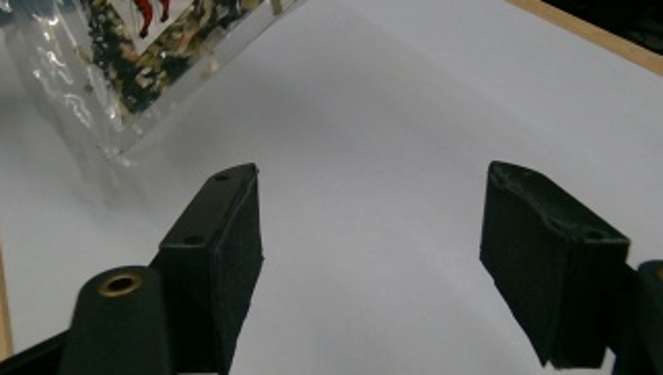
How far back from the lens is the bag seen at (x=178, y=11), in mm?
224
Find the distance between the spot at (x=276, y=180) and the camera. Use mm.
298
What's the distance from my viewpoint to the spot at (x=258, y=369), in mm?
214
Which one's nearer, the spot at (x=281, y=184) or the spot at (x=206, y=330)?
spot at (x=206, y=330)
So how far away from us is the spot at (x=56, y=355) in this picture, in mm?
65
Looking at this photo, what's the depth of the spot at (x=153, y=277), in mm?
67
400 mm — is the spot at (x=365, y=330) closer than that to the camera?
Yes
